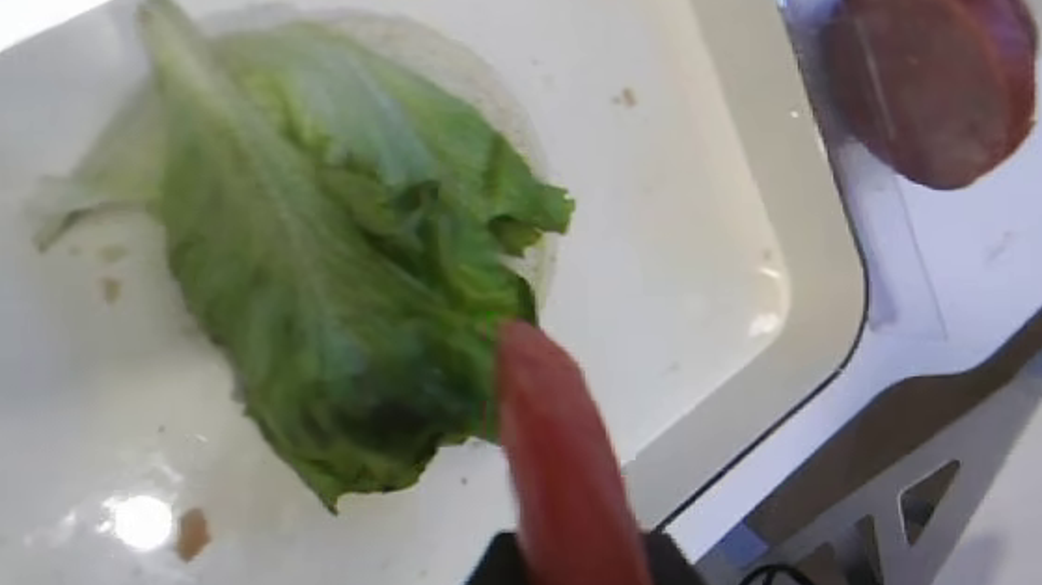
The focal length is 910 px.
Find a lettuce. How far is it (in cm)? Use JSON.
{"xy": [342, 207], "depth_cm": 18.2}
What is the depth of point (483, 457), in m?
0.25
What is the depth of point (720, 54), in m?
0.27
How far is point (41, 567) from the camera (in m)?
0.20
